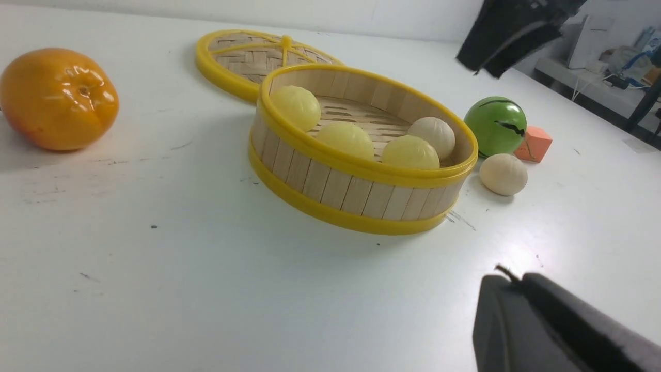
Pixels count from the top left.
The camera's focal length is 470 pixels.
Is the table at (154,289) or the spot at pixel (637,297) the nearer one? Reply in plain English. Looking at the table at (154,289) and the spot at pixel (637,297), what sits nearer the lens is the table at (154,289).
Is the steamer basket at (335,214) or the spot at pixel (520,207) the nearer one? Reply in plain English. Looking at the steamer basket at (335,214) and the spot at pixel (520,207), what sits nearer the lens is the steamer basket at (335,214).
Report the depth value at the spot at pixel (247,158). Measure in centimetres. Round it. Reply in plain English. The spot at pixel (247,158) sits 45 centimetres from the camera.
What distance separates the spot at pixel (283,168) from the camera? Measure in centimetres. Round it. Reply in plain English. The distance from the camera to the spot at pixel (283,168) is 40 centimetres.
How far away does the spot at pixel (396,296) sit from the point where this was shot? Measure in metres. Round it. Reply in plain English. The camera sees the spot at pixel (396,296) at a depth of 0.35 metres.
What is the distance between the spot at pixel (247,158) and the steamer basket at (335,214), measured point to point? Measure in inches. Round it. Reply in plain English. The steamer basket at (335,214) lies at a distance from the spot at pixel (247,158) of about 4 inches.
